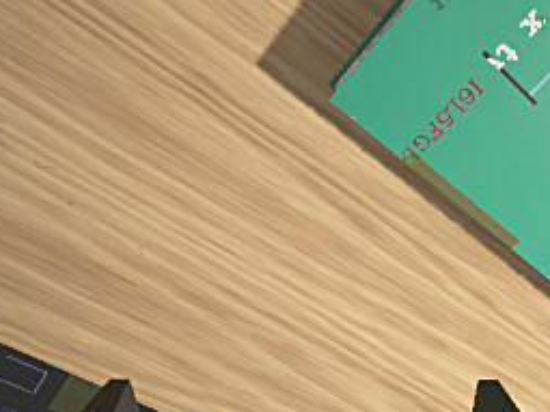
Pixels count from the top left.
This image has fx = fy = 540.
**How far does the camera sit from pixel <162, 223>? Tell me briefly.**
8.3 in.

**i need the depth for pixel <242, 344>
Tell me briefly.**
Approximately 9.3 in.

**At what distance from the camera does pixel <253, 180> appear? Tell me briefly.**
Somewhere near 7.9 in.

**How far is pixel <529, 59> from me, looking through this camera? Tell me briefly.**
Roughly 6.1 in from the viewpoint.

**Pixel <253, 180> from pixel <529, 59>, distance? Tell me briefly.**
Roughly 3.9 in.

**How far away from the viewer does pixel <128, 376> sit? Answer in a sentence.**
It's roughly 9.9 in from the lens.

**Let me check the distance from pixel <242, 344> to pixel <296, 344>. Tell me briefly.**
Estimated: 0.9 in.

